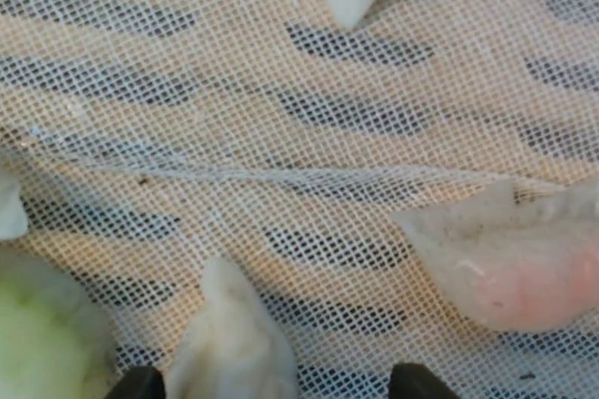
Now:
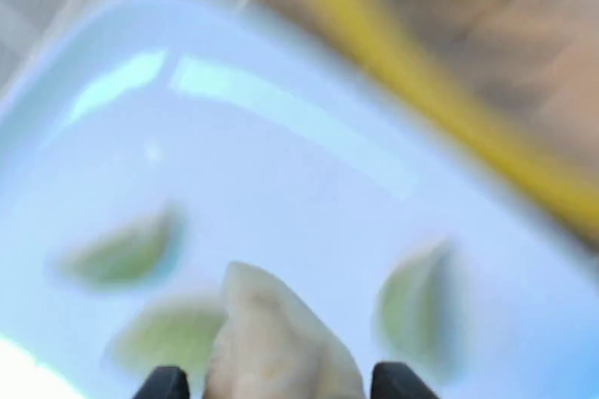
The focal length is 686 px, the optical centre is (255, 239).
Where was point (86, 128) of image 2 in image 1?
out of view
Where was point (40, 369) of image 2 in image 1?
out of view
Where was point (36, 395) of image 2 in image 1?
out of view
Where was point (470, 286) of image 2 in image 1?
out of view
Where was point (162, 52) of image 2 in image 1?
out of view
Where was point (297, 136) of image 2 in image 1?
out of view
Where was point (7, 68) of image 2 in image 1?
out of view
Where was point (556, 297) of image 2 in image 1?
out of view
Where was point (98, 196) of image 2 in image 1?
out of view
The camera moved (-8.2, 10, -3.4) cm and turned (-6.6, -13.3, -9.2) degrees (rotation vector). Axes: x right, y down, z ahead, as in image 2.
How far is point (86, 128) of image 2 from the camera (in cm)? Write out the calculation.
Match in image 1: out of view, so can't triangulate
Depth ≈ 24.7 cm
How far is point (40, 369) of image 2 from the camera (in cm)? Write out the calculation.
Match in image 1: out of view, so can't triangulate
Depth ≈ 26.1 cm
